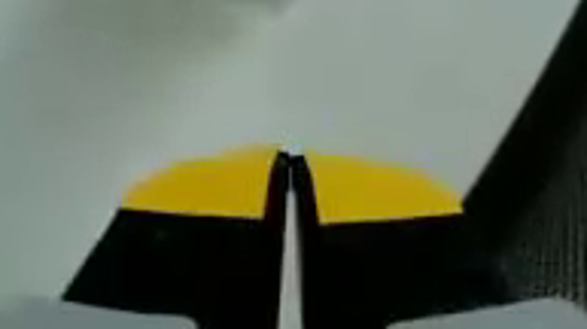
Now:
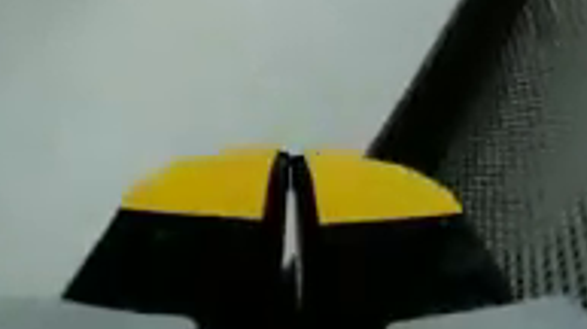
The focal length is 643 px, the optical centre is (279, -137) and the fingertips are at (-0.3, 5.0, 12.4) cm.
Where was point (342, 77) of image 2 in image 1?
[436, 134]
